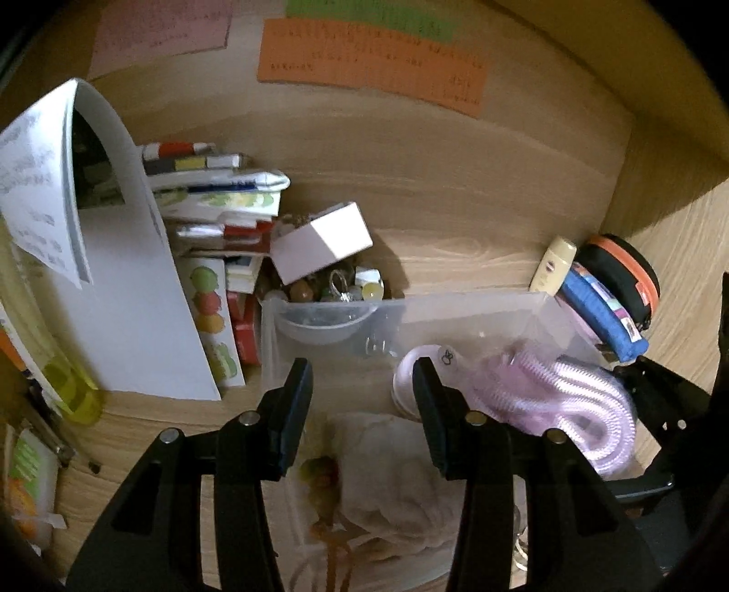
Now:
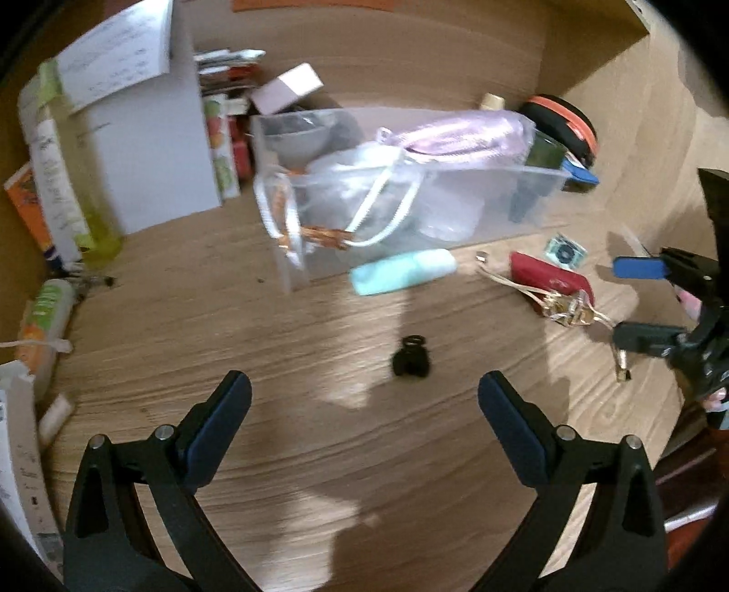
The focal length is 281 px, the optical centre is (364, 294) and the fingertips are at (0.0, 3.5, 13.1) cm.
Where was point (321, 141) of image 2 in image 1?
[354, 330]
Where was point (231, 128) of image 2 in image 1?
[232, 306]
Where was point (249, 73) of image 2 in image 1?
[259, 232]
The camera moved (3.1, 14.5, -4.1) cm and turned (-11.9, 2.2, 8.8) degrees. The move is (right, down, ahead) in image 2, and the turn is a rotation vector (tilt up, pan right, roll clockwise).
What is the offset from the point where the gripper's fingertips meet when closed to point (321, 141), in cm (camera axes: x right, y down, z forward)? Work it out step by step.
Match in image 1: (354, 330)
Lens distortion: too large to triangulate
Depth ≈ 25.6 cm
Right of the camera ≈ -4.4 cm
Down from the camera ≈ -15.8 cm
From the fingertips = (right, down, depth) - fingertips = (-4.4, -15.8, 25.6) - (0.0, 3.5, 13.1) = (-4.4, -19.3, 12.5) cm
Would closing now pinch that exact spot? no
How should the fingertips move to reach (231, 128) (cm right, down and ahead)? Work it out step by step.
Match in image 1: (232, 306)
Lens distortion: too large to triangulate
Depth ≈ 21.0 cm
Right of the camera ≈ -12.6 cm
Down from the camera ≈ -15.8 cm
From the fingertips = (right, down, depth) - fingertips = (-12.6, -15.8, 21.0) - (0.0, 3.5, 13.1) = (-12.6, -19.3, 7.9) cm
Would closing now pinch that exact spot? no
